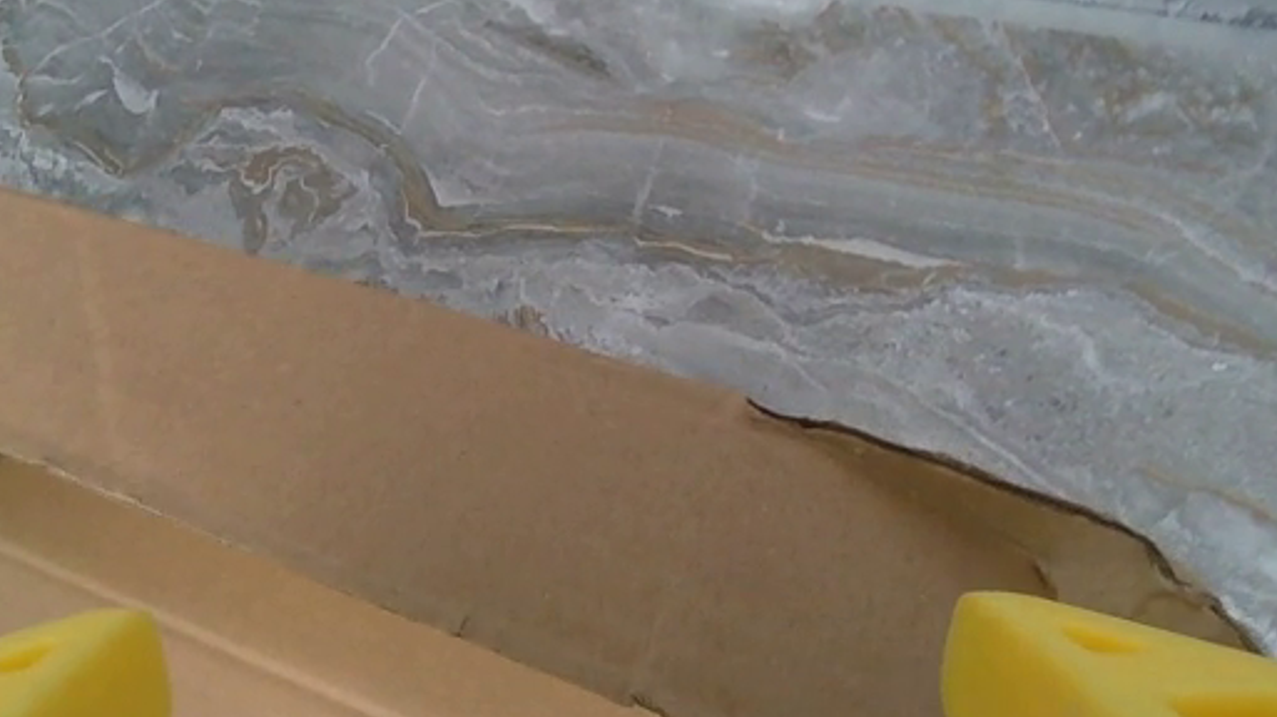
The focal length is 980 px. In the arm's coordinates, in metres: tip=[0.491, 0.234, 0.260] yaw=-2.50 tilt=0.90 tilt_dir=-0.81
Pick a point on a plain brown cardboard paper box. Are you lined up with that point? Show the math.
Plain brown cardboard paper box: pixel (160, 421)
Spot straight below the gripper: (594, 670)
Gap right in the picture ≈ -0.065 m
Gap up in the picture ≈ 0.036 m
Picture right, in the arm's axes = (cos(yaw), sin(yaw)) = (cos(-2.50), sin(-2.50)) = (-0.801, -0.598)
Picture up, in the arm's axes = (-sin(yaw), cos(yaw)) = (0.598, -0.801)
Move = gap right * picture right + gap up * picture up = -0.065 * (-0.801, -0.598) + 0.036 * (0.598, -0.801) = (0.074, 0.010) m
New position = tip + move = (0.491, 0.234) + (0.074, 0.010) = (0.565, 0.244) m
Distance to move = sqrt(0.074^2 + 0.010^2) = 0.075 m
Lined up (within 0.02 m)? 0.075 >= 0.02, so no
